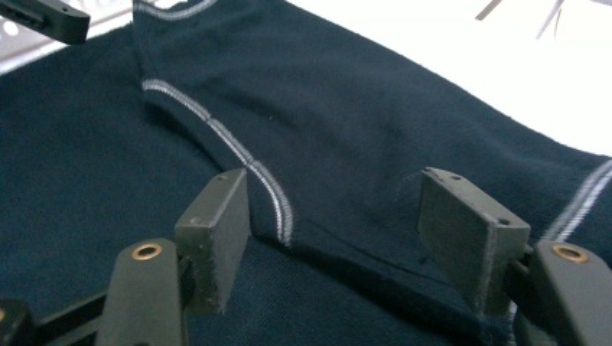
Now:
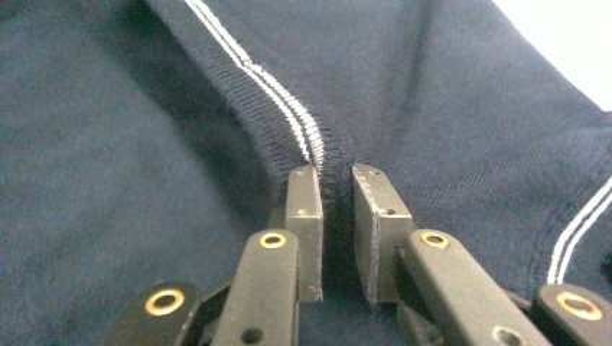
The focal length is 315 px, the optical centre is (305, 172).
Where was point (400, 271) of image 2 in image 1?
on the gripper
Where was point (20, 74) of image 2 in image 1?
out of view
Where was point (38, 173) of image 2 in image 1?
out of view
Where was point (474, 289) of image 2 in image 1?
on the gripper
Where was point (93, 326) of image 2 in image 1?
out of view
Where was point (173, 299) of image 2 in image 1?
on the gripper
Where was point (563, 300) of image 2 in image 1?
on the gripper
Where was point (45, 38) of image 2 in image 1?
out of view
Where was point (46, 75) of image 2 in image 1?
out of view
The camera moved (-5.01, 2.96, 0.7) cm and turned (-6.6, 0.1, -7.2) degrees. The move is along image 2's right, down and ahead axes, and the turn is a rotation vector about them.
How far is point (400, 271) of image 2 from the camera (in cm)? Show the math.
Match in image 1: it moves with the camera, so can't triangulate
Estimated depth ≈ 7.3 cm
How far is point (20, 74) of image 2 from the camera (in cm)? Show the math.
Match in image 1: out of view, so can't triangulate
Estimated depth ≈ 16.9 cm
